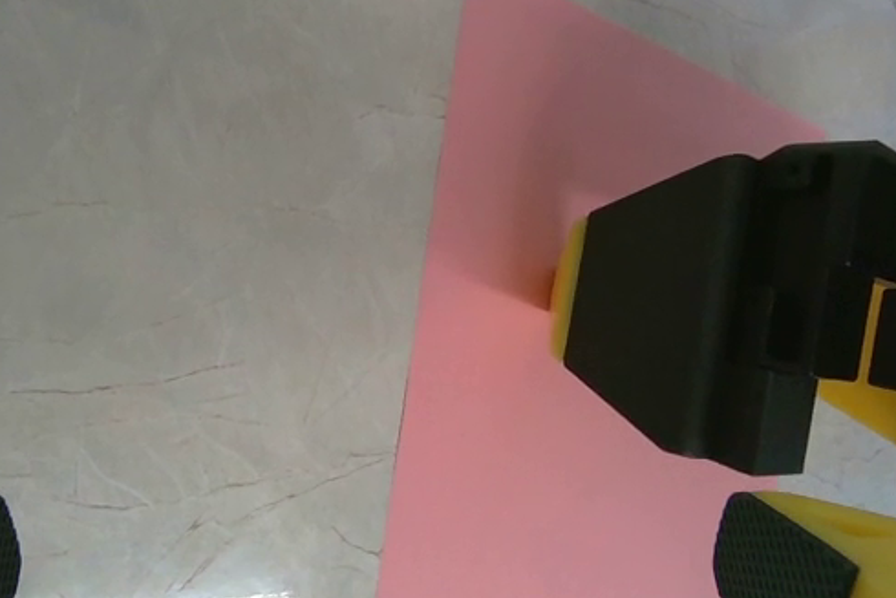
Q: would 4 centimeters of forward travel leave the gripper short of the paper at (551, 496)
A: Yes.
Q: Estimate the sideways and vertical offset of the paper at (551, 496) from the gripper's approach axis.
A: 5.6 centimeters to the right / 8.1 centimeters down.
